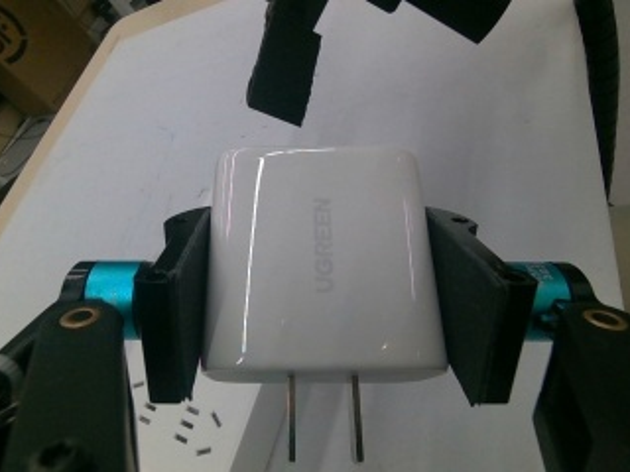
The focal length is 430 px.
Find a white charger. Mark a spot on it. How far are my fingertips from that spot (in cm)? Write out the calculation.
Where the fingertips would meet: pixel (314, 264), depth ~ 11.4 cm
White charger: pixel (325, 309), depth ~ 7.5 cm
Ahead = object depth - fingertip depth = 7.5 - 11.4 = -3.9 cm
Right of the fingertips ~ -0.1 cm
Down from the fingertips ~ 0.5 cm
Straight-line distance = sqrt(ahead**2 + right**2 + down**2) = sqrt((-3.9)**2 + (-0.1)**2 + 0.5**2) = 3.9 cm
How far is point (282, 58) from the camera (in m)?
0.162
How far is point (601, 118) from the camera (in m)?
0.224
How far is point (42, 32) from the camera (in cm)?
239.0
